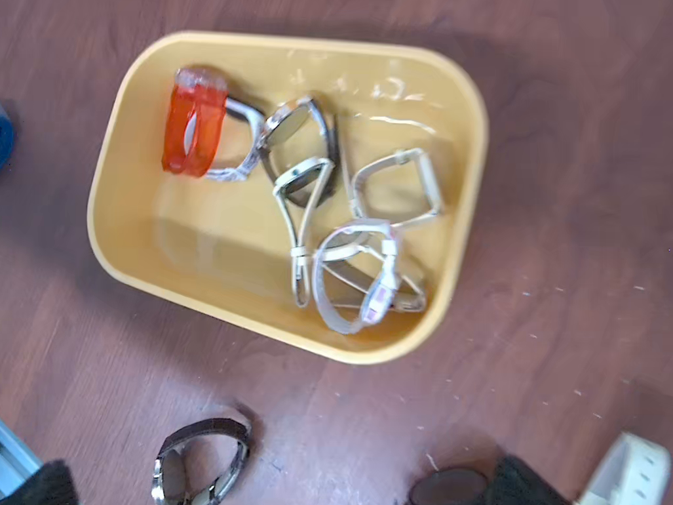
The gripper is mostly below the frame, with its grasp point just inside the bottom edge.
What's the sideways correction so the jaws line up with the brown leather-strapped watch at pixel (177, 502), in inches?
Maybe 3.1 in left.

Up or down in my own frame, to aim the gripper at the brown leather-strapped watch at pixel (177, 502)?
Shift down.

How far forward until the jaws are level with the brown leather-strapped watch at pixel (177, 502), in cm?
13.3 cm or so.

